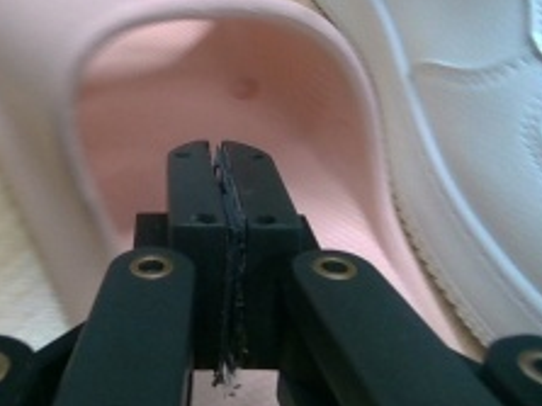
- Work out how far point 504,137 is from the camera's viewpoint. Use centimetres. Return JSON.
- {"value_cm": 15.9}
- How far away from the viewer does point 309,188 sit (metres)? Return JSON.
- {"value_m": 0.168}
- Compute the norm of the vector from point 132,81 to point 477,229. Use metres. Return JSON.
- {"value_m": 0.121}
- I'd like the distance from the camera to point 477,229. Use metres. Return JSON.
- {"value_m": 0.166}
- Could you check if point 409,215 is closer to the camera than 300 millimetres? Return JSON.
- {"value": true}
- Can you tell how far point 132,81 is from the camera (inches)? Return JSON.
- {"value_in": 7.2}
